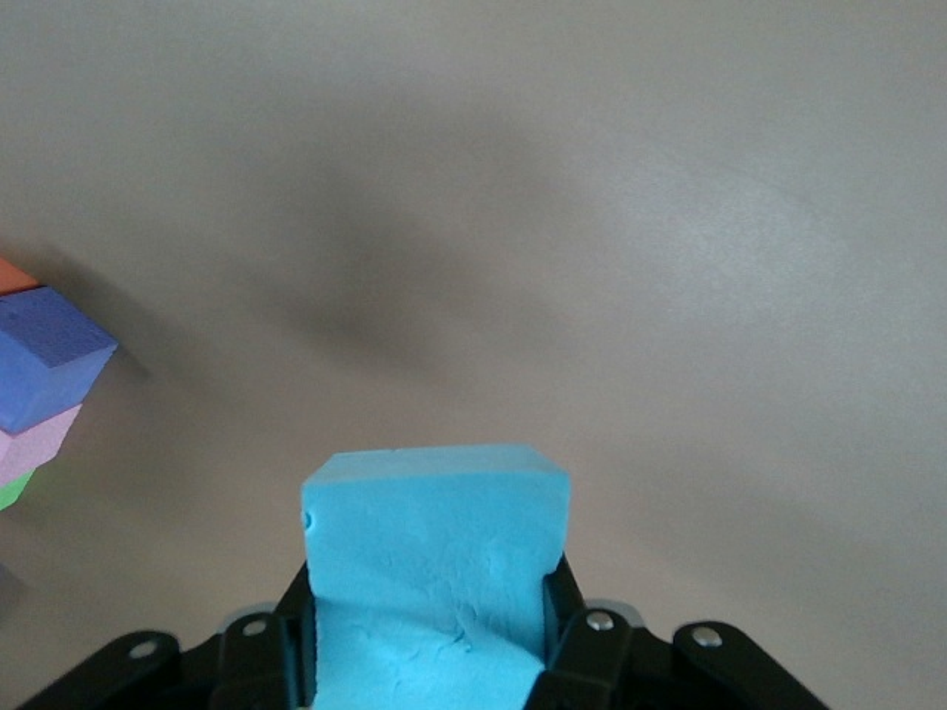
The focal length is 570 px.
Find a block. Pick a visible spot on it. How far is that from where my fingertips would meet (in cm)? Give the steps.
Where the fingertips would meet: pixel (439, 565), depth: about 16.4 cm
Block: pixel (435, 543), depth: about 12.8 cm
Forward = object depth - fingertip depth = 12.8 - 16.4 = -3.6 cm
Right of the fingertips: about 0.2 cm
Down from the fingertips: about -1.8 cm
Total distance = sqrt(forward^2 + right^2 + down^2) = sqrt((-3.6)^2 + 0.2^2 + (-1.8)^2) = 4.0 cm
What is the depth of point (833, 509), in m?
0.363
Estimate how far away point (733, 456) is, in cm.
36.2
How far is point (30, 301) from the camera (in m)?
0.369
